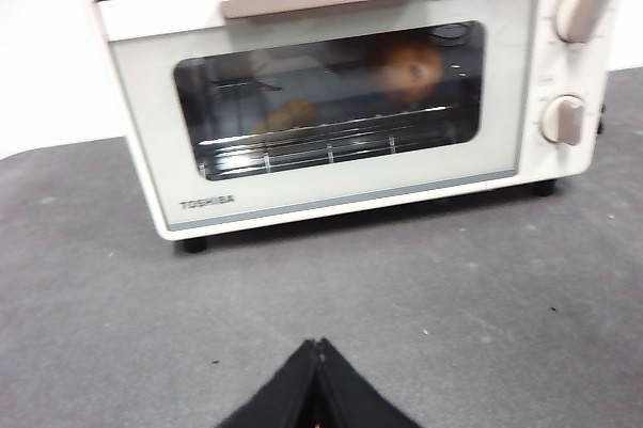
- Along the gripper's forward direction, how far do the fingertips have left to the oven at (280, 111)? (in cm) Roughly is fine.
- 26 cm
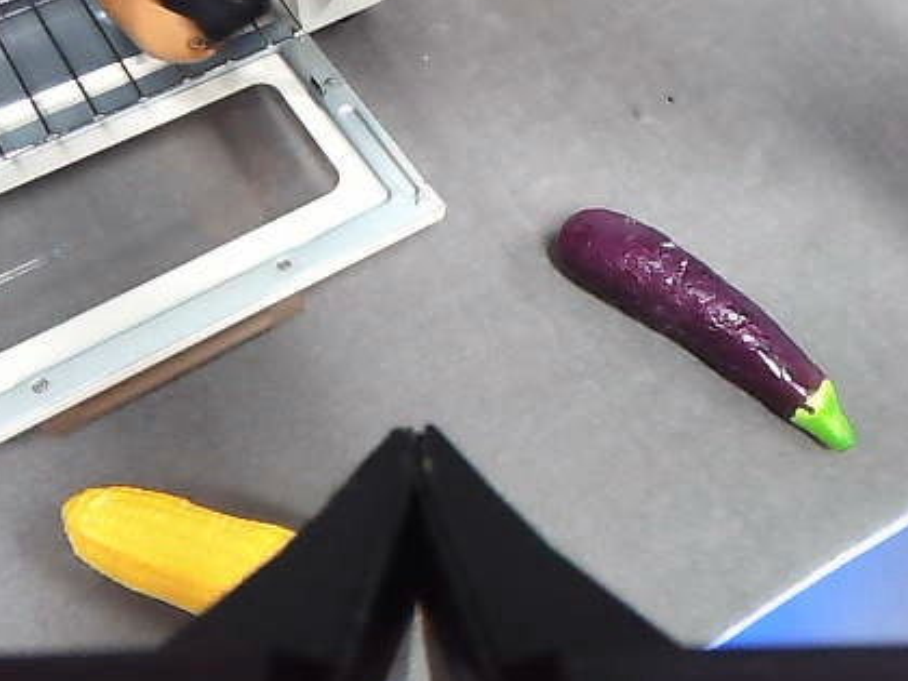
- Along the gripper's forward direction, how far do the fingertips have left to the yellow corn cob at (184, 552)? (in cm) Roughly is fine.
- 23 cm
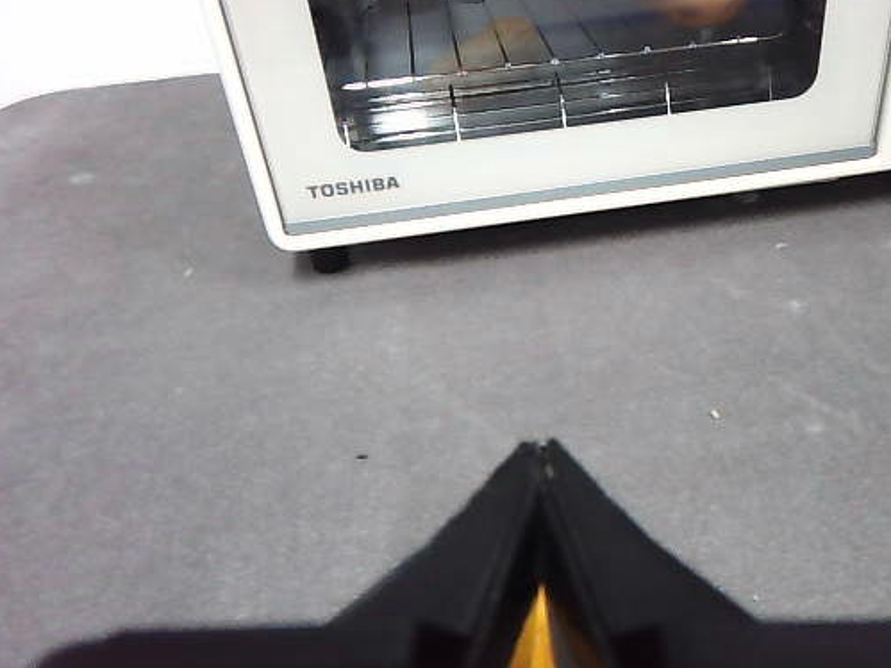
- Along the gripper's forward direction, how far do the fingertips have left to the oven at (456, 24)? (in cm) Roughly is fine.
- 26 cm
